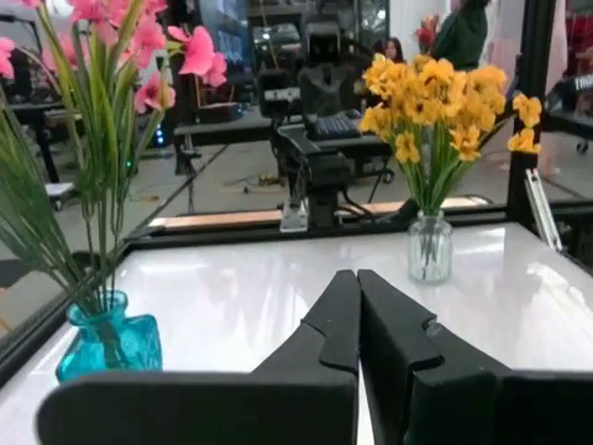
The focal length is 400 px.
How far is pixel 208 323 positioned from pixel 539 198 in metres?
0.581

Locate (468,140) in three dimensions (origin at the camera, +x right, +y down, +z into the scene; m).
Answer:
(0.190, -0.091, 0.431)

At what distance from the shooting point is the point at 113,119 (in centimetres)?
30.3

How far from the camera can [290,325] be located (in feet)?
1.641

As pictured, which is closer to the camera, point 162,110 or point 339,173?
point 162,110

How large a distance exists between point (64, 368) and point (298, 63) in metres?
0.456

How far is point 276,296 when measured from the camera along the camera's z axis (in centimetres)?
56.9

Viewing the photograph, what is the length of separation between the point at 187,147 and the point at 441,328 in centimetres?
140.6

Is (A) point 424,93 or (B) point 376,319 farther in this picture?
(A) point 424,93

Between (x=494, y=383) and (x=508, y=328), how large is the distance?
0.487 meters

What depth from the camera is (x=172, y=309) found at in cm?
56.0

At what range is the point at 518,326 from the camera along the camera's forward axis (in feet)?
1.486

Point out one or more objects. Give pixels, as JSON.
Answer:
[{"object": "clear vase", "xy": [428, 249]}]

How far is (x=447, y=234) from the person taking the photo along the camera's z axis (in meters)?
0.534

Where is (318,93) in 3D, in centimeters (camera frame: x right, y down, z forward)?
(2.9, -17.0, 52.9)

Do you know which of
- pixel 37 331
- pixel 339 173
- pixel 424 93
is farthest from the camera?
pixel 339 173

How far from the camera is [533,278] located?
546 millimetres

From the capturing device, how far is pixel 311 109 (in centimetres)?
54.7
